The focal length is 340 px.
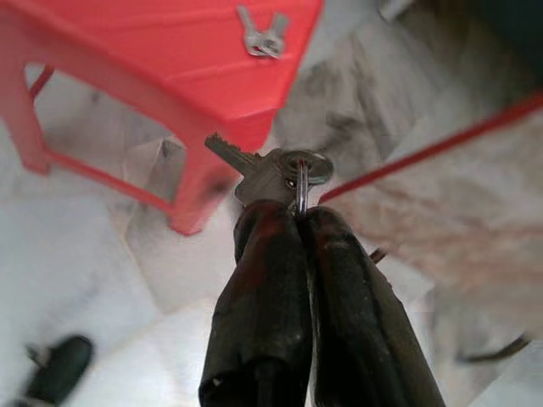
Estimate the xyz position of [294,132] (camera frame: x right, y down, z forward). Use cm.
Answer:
(6.0, -16.9, 85.3)

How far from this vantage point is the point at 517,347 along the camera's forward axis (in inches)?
31.43

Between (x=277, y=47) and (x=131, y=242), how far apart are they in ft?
1.62

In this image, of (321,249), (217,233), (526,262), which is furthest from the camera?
(217,233)

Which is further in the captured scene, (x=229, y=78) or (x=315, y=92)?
(x=315, y=92)

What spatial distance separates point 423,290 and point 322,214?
95.2 cm

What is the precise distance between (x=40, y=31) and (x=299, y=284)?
28.7cm

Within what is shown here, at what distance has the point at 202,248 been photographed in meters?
0.71

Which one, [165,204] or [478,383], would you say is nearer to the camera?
[165,204]

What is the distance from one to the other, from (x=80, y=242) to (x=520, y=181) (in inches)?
25.90

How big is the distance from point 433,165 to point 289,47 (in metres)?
0.18

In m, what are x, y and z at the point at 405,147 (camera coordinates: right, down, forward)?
(0.386, -0.151, 0.978)

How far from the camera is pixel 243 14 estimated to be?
302mm

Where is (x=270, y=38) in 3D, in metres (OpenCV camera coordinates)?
(0.000, -0.146, 0.308)

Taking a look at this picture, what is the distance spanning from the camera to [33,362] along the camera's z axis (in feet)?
1.85

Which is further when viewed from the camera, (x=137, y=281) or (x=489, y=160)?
(x=137, y=281)

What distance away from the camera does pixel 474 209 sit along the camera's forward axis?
0.36 metres

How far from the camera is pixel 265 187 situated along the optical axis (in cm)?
11.3

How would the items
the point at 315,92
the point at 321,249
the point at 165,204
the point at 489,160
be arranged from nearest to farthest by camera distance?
1. the point at 321,249
2. the point at 489,160
3. the point at 165,204
4. the point at 315,92

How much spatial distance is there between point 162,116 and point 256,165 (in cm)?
20.1

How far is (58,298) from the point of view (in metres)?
0.59

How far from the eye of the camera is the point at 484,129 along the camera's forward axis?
0.29 m

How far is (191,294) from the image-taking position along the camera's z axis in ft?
2.24
